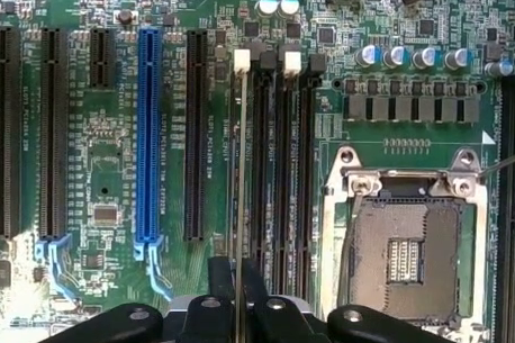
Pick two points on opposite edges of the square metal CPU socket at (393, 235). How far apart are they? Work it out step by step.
Real span ≈ 7.6 cm
Opposite edges: (321, 233), (485, 239)
Span in pixels = √((485 − 321)² + (239 − 233)²) = 164 px
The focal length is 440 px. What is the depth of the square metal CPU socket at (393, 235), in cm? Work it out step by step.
Depth = focal length × real span ÷ span in pixels = 440 × 7.6 ÷ 164 = 20.4 cm
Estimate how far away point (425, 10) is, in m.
0.198
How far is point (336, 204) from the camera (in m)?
0.197
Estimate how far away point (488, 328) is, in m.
0.201
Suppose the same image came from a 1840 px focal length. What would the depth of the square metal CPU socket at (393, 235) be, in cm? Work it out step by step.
Depth = focal length × real span ÷ span in pixels = 1840 × 7.6 ÷ 164 = 85.3 cm
